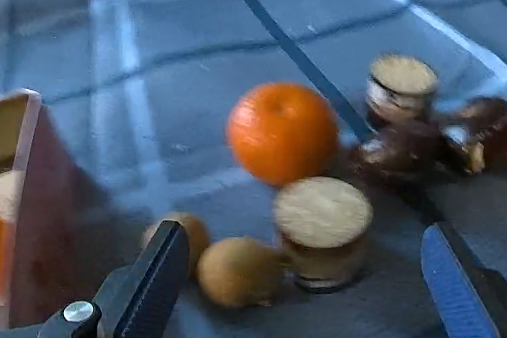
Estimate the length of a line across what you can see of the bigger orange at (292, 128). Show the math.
Physical span ≈ 4.7 cm
Opposite edges: (230, 149), (336, 114)
Span in pixels = √((336 - 230)² + (149 - 114)²) = 112 px
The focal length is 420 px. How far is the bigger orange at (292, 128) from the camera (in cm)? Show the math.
Depth = focal length × physical span / span in pixels = 420 × 4.7 / 112 = 17.6 cm
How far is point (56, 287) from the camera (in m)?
0.12
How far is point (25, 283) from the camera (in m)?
0.10
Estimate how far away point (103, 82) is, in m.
0.25
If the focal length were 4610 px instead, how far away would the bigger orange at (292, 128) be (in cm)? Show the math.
Depth = focal length × physical span / span in pixels = 4610 × 4.7 / 112 = 193.5 cm
